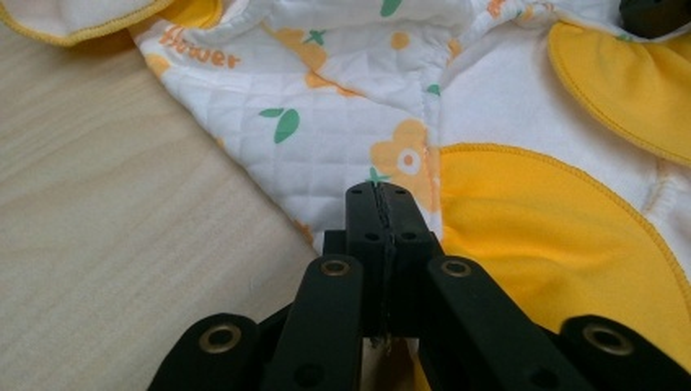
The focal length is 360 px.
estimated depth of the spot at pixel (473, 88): 13.4 cm
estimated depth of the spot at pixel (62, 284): 10.2 cm
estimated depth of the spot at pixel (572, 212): 10.3 cm
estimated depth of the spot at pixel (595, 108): 12.4 cm
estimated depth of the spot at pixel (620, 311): 9.1 cm
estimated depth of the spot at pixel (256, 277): 10.8 cm
